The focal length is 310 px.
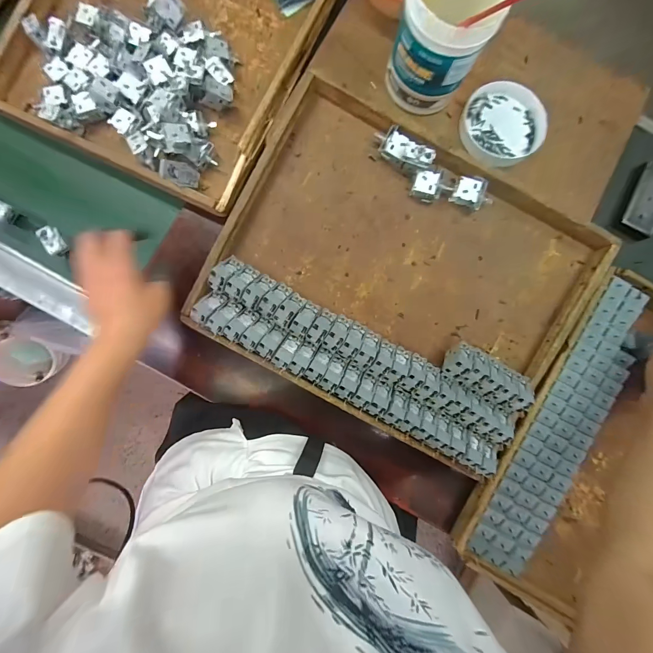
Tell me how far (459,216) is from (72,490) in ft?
1.825

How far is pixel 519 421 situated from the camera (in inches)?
18.18

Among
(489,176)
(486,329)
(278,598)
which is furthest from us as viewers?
(486,329)

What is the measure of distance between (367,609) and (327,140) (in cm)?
51.1

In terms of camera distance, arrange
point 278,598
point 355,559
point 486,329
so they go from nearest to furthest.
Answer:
point 278,598 → point 355,559 → point 486,329

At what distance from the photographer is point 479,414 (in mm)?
427

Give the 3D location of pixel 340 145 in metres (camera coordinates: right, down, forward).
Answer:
(0.021, -0.261, 0.451)

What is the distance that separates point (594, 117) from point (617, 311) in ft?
1.009

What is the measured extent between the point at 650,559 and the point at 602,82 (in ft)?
2.115

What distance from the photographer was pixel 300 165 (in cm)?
45.4

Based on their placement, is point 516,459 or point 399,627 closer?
point 399,627

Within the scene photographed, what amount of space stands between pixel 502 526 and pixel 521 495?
52mm

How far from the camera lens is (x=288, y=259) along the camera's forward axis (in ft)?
1.541

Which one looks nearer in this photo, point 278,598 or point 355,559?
point 278,598

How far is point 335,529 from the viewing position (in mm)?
229

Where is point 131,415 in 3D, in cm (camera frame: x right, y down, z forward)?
(-69.6, 31.9, 112.0)

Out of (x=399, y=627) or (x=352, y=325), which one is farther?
(x=352, y=325)

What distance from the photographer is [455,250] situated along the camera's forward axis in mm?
462

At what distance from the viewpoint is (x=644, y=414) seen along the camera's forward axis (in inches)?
16.10

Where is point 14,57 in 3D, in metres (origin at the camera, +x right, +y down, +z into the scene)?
(-0.463, -0.399, 0.466)

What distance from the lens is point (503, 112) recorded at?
478 mm

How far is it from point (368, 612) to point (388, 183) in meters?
0.471

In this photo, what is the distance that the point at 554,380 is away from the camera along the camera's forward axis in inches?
18.56
